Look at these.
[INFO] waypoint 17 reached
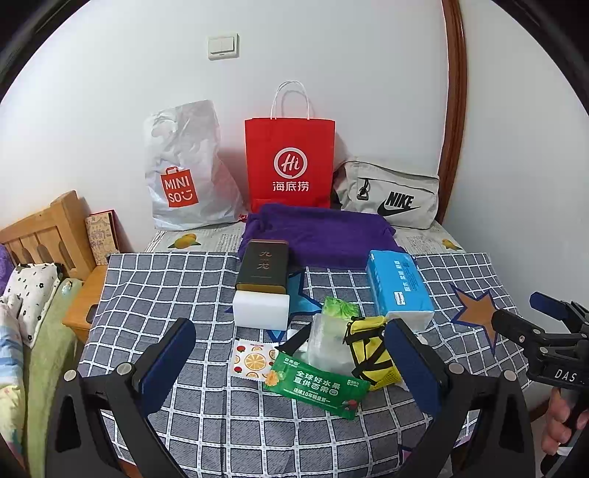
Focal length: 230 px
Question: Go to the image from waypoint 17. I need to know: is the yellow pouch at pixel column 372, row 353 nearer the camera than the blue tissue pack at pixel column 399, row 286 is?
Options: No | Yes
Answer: Yes

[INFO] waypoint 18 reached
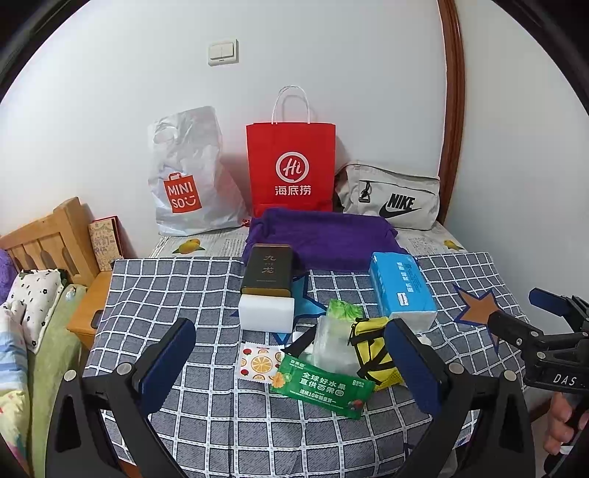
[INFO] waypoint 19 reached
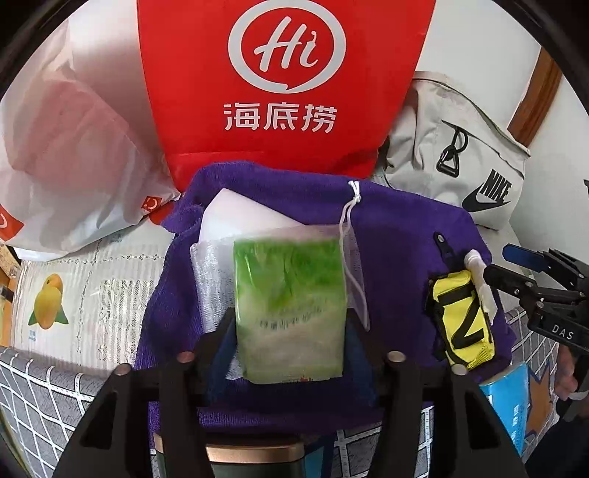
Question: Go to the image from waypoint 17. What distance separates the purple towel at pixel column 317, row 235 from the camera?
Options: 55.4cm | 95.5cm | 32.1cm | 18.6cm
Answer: 55.4cm

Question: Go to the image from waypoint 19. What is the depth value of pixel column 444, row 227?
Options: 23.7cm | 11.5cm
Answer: 23.7cm

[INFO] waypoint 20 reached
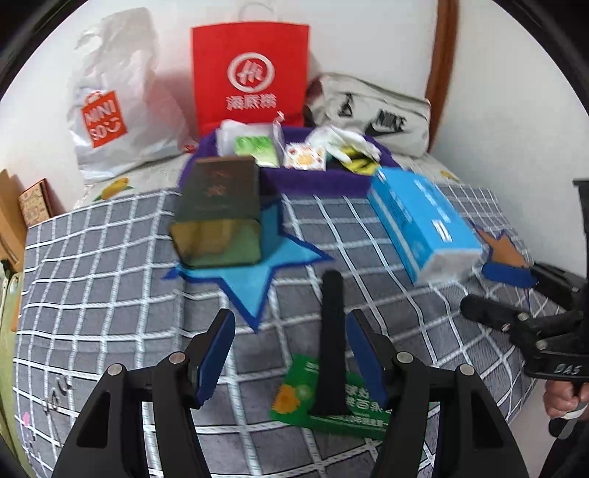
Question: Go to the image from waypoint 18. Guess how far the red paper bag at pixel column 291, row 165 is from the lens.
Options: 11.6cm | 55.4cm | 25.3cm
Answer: 55.4cm

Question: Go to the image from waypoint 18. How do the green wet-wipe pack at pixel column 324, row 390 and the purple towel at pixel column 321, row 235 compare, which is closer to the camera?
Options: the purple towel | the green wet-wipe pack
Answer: the green wet-wipe pack

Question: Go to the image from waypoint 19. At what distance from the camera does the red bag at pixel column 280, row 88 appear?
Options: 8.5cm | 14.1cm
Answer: 14.1cm

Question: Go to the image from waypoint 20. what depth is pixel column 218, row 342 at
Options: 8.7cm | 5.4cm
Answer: 8.7cm

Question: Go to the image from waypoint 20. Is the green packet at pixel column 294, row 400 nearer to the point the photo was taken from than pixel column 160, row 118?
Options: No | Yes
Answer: Yes

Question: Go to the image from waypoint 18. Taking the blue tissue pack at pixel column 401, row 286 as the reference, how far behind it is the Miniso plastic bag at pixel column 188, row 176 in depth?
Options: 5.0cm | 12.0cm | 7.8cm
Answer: 12.0cm

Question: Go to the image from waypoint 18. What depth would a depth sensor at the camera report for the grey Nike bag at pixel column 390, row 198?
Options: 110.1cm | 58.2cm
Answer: 58.2cm

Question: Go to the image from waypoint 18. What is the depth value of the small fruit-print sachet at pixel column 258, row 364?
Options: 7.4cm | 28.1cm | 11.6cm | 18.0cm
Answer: 28.1cm

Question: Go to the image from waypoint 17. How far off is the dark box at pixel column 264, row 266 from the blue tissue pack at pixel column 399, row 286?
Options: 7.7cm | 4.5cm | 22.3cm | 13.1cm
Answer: 22.3cm

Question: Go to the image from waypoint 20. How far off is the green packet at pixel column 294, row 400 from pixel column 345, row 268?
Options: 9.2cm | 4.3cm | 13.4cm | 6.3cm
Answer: 13.4cm

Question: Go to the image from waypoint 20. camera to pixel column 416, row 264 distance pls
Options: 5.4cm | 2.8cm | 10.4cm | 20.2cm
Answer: 20.2cm

